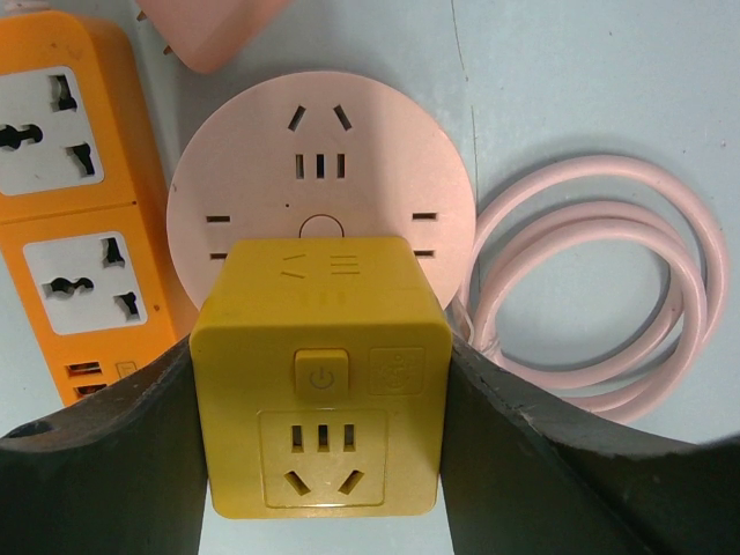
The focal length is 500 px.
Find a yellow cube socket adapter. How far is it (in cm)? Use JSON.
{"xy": [319, 346], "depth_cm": 10.5}
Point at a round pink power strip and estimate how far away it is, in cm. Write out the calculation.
Position in the image: (319, 158)
Opposite edges: (171, 189), (471, 189)
Apparent span = 471 - 171 = 300 px
Real span ≈ 8.9 cm
Depth = focal length * real span / apparent span = 500 * 8.9 / 300 = 14.8 cm
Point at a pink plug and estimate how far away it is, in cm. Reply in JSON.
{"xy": [207, 28], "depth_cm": 12.6}
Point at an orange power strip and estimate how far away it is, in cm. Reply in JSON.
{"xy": [34, 74], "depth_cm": 12.6}
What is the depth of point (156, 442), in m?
0.089
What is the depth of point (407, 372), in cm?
10.7
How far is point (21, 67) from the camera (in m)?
0.125
